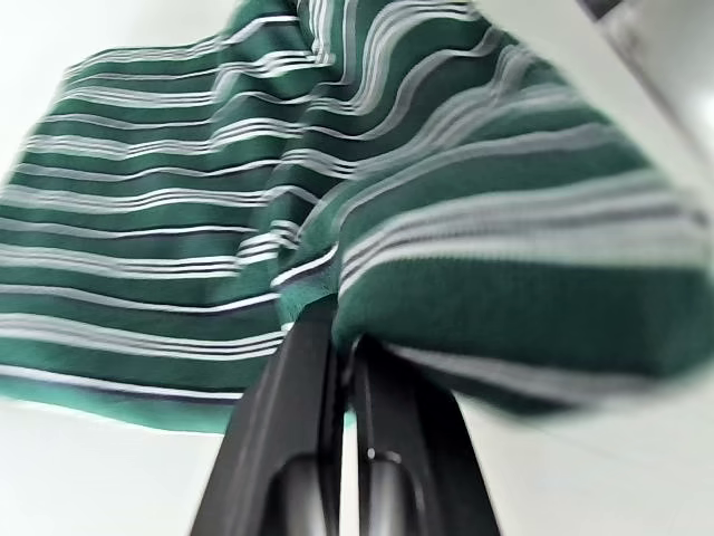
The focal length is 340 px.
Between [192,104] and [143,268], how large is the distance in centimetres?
10.8

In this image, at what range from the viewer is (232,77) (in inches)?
7.70

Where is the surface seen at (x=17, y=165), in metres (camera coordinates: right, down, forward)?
(-0.207, -0.074, 0.200)

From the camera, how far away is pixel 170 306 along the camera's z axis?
14.3 centimetres

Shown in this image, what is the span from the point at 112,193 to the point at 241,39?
0.120 meters

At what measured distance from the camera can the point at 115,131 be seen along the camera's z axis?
0.661 ft

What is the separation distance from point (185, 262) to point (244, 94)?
0.103 metres

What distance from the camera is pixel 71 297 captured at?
0.497 ft

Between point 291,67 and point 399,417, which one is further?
point 291,67

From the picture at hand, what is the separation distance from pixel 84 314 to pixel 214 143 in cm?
10.4

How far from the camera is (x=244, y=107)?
0.596 ft

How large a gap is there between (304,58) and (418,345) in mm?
186

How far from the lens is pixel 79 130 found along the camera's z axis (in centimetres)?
20.5

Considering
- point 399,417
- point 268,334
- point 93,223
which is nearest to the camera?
point 399,417

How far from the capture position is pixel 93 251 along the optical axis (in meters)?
0.165

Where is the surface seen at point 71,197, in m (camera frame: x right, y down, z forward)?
(-0.157, -0.050, 0.183)

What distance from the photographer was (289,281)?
12.1 centimetres

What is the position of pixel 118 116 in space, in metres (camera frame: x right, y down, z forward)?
(-0.147, -0.105, 0.206)

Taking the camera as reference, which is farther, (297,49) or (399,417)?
(297,49)

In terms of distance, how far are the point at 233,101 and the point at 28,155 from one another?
5.30 inches

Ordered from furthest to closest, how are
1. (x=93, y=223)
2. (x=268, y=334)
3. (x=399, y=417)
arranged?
(x=93, y=223) → (x=268, y=334) → (x=399, y=417)

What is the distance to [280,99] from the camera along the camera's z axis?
7.03 inches

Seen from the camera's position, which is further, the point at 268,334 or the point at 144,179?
the point at 144,179
